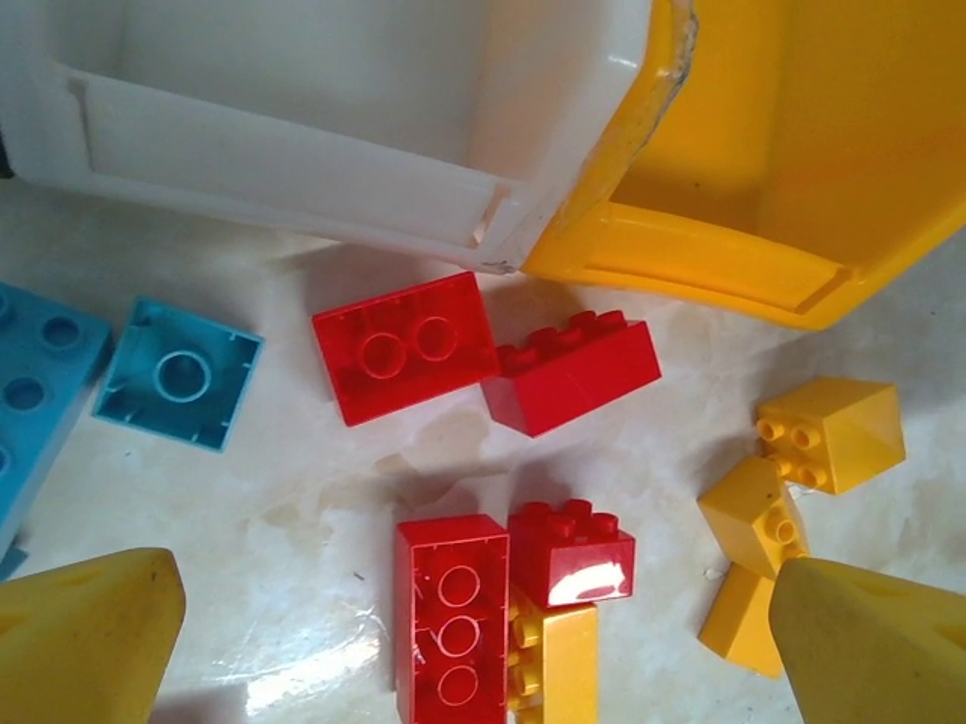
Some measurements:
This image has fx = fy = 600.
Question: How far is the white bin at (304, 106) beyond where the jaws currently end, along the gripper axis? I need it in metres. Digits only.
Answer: 0.120

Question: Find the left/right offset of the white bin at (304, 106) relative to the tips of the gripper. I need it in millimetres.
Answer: 52 left

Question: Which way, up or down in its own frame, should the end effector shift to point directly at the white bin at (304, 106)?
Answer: up

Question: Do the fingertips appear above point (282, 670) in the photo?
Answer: yes

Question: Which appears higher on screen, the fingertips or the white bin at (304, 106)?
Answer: the white bin at (304, 106)

